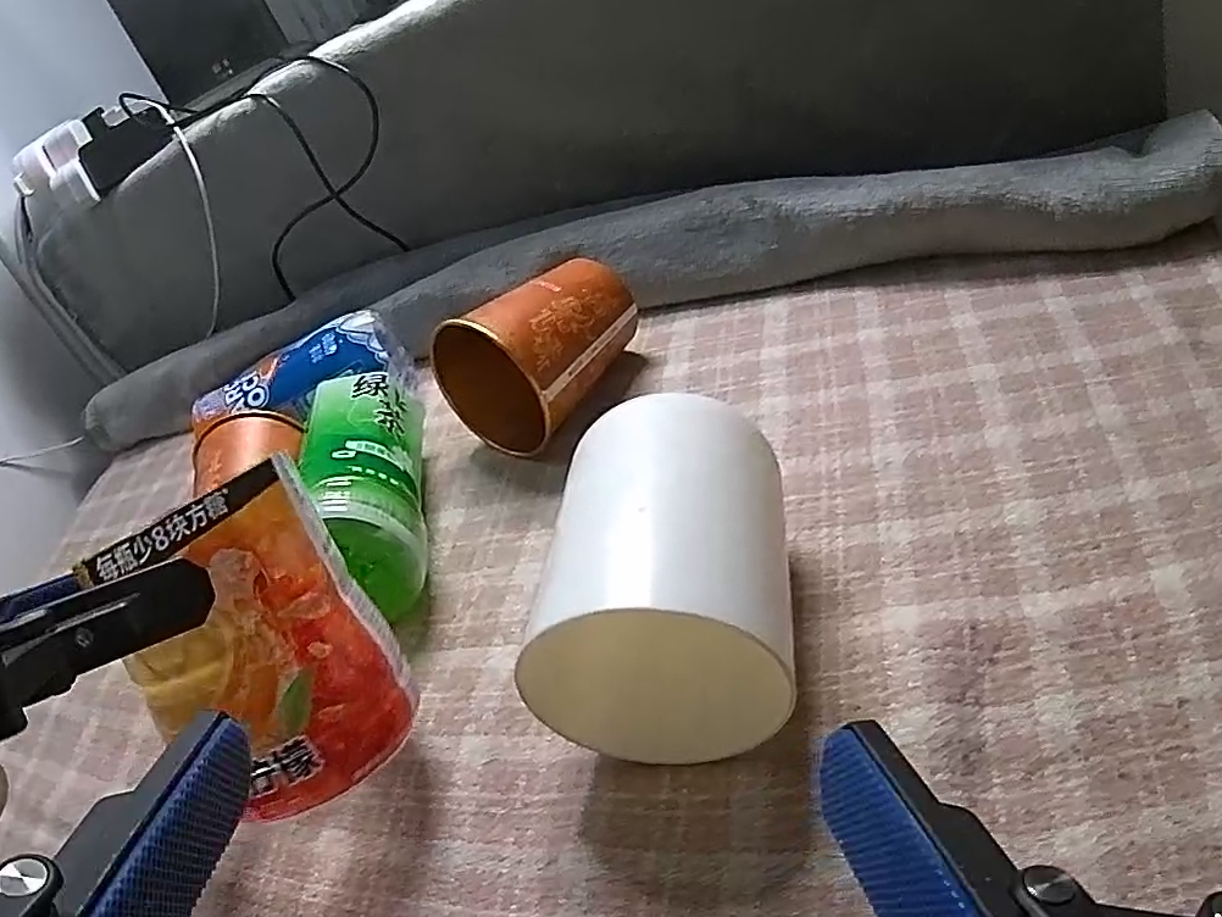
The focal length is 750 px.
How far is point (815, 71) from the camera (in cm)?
31.9
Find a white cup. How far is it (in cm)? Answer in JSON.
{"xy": [656, 651], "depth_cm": 17.5}
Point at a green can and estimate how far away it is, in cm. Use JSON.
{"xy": [365, 426], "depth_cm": 32.6}
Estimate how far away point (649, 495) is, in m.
0.20
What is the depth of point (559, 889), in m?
0.20
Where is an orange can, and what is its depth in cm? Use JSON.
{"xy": [235, 443], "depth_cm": 35.4}
